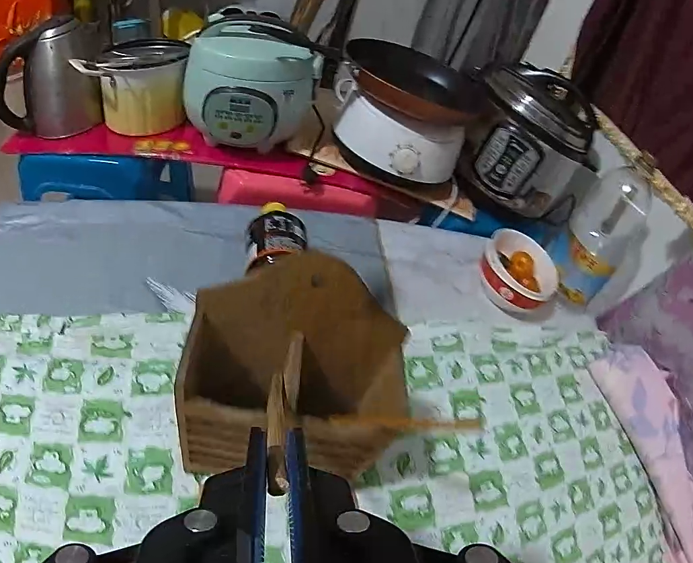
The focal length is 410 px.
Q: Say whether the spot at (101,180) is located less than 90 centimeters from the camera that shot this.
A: Yep.
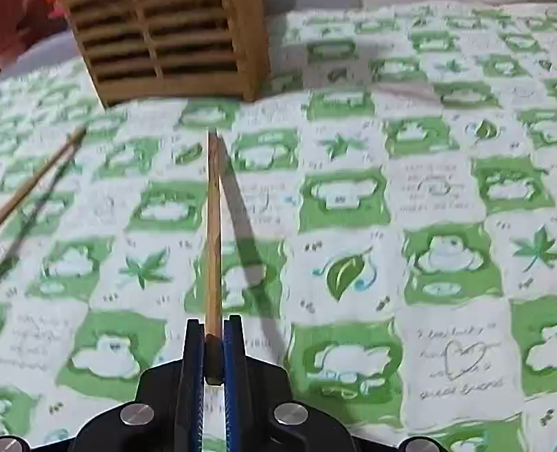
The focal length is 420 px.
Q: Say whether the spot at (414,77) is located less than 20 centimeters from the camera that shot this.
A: Nope.
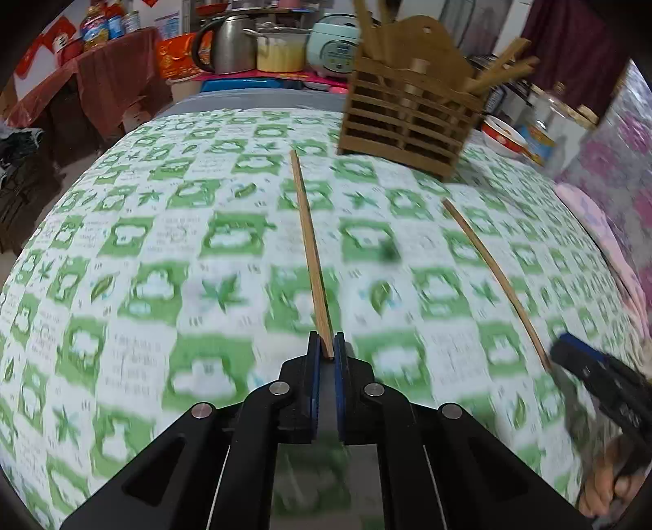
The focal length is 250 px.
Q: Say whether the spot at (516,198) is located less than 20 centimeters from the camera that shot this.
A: Nope.
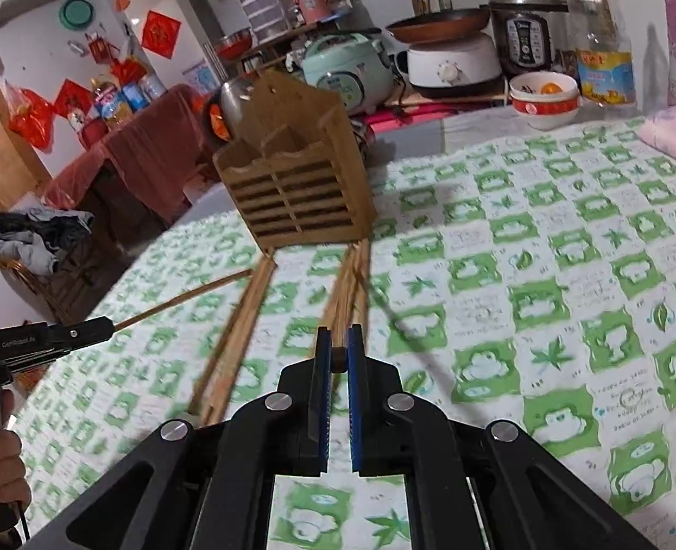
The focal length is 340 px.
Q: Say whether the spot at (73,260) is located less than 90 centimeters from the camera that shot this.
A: Nope.
